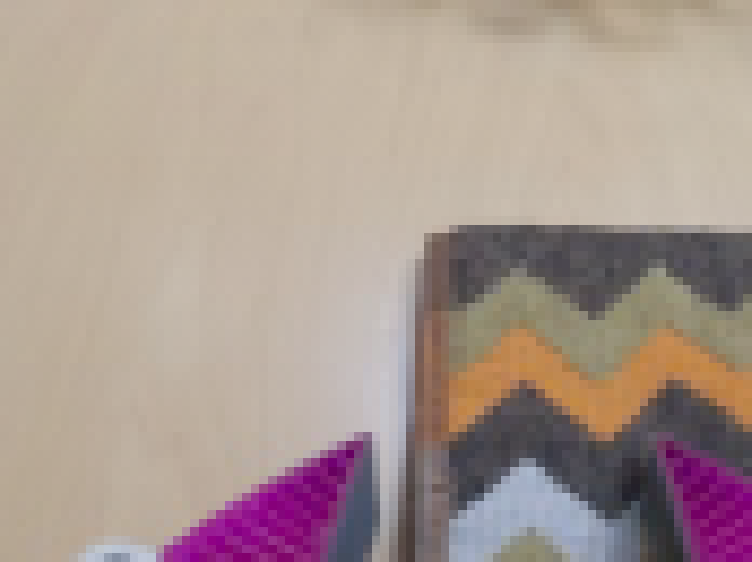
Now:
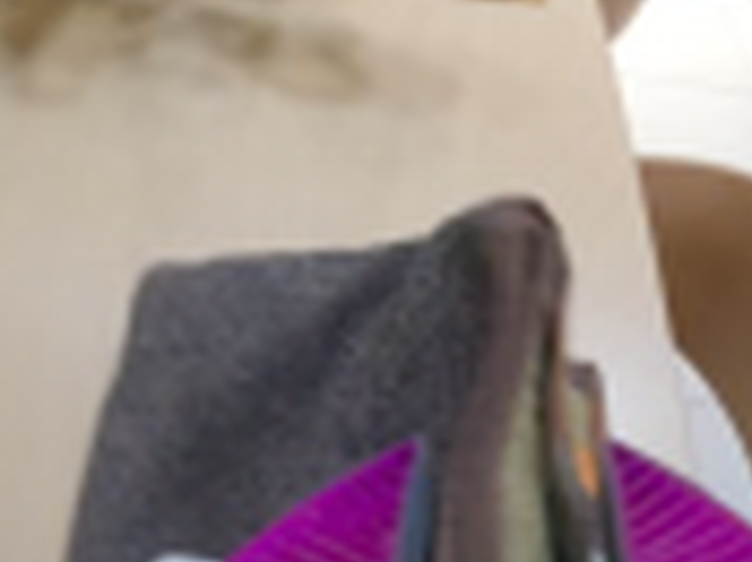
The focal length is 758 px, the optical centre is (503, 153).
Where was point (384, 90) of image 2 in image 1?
out of view
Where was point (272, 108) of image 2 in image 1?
out of view
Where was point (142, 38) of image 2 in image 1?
out of view
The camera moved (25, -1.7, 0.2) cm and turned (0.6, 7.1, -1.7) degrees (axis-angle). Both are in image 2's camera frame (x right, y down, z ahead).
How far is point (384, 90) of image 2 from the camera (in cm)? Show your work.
In image 1: out of view, so can't triangulate
Depth by eye ≈ 38.7 cm
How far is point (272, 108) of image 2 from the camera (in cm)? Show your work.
In image 1: out of view, so can't triangulate
Depth by eye ≈ 36.3 cm
